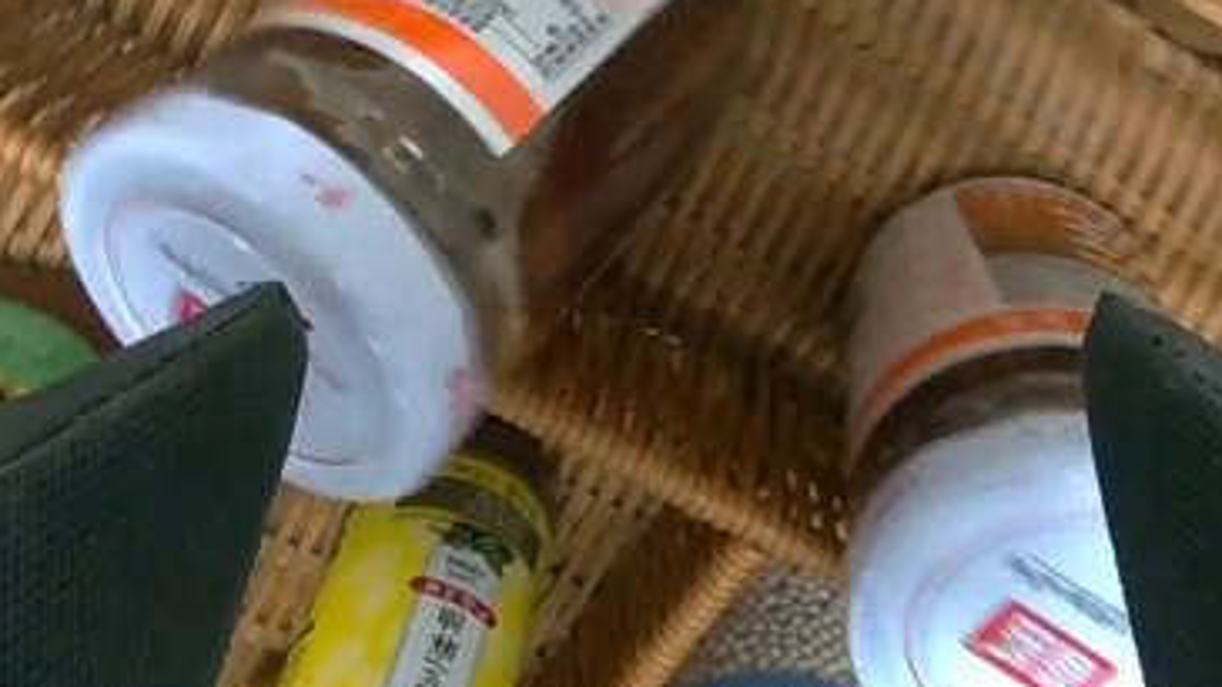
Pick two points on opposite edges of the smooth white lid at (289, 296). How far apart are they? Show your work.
Real span ≈ 5.9 cm
Opposite edges: (94, 132), (458, 438)
Apparent span = √((458 − 94)² + (438 − 132)²) = 476 px
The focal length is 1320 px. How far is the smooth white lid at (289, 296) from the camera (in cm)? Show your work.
Distance = focal length × real span / apparent span = 1320 × 5.9 / 476 = 16.4 cm
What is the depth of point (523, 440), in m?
0.29
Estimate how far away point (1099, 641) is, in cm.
18.2
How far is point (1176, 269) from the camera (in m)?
0.27
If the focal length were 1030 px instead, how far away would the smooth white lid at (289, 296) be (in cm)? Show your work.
Distance = focal length × real span / apparent span = 1030 × 5.9 / 476 = 12.8 cm
